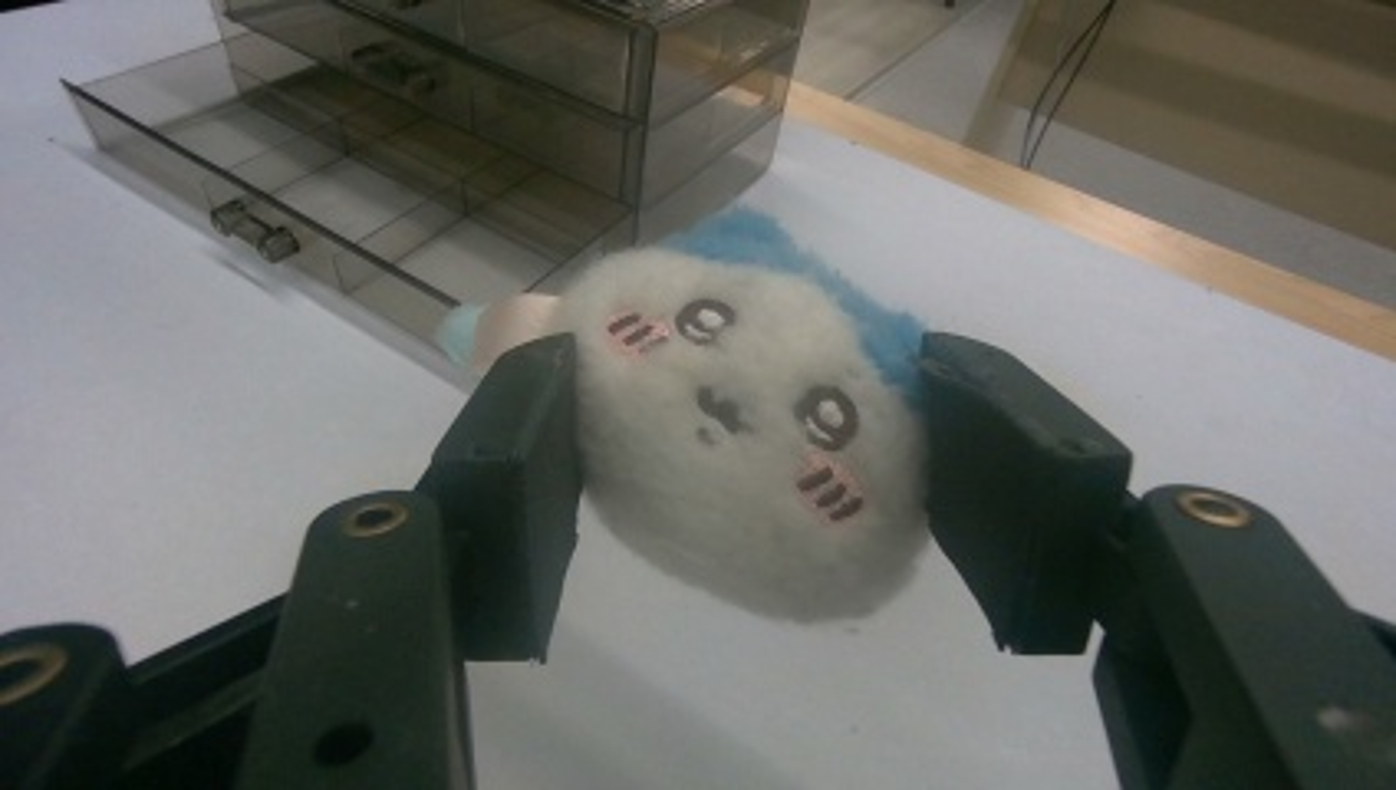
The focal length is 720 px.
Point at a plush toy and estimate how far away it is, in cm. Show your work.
Location: (752, 442)
Edges: (691, 232), (828, 617)
Size in the image = sqrt((828 - 691)^2 + (617 - 232)^2) = 409 px
Physical size ≈ 5.6 cm
Distance = focal length * physical size / size in the image = 720 * 5.6 / 409 = 9.9 cm
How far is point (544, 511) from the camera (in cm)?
7.9
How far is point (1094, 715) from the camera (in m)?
0.197
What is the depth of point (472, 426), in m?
0.077
